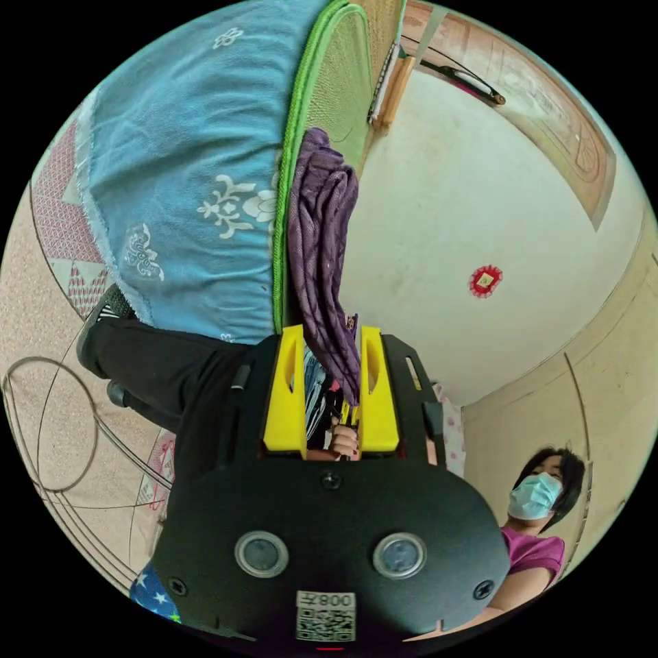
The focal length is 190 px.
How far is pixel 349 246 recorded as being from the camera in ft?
5.300
